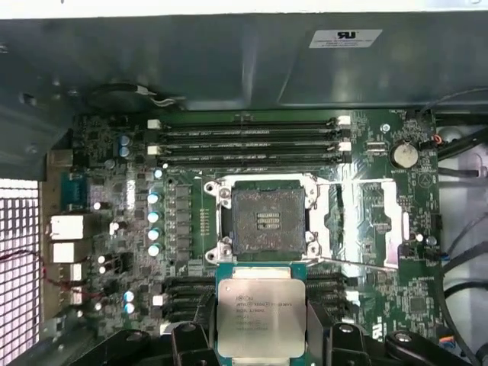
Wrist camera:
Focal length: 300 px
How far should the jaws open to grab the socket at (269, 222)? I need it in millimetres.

Approx. 61 mm

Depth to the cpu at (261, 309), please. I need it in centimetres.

Approx. 14.9 cm

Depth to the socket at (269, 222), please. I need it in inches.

Approx. 10.2 in

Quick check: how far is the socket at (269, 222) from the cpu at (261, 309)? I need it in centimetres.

Approx. 11.5 cm

